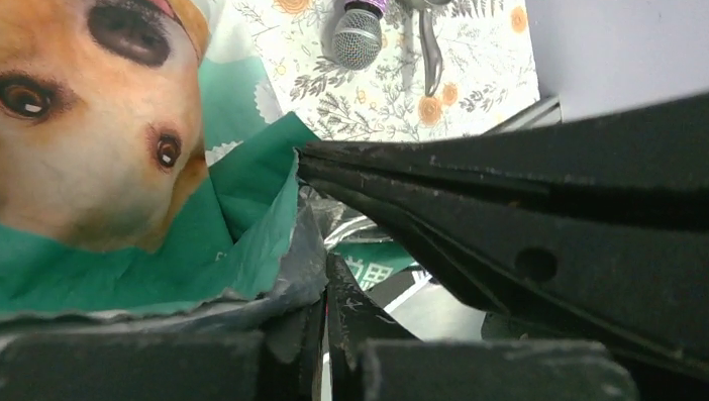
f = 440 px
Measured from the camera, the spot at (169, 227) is 13.9 centimetres away.
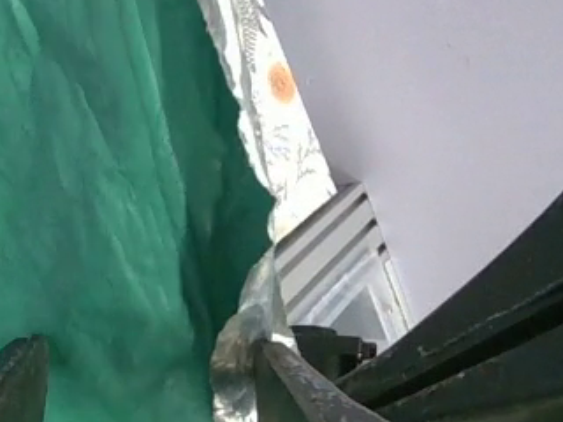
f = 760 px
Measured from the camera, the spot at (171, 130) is 14.1 centimetres away.
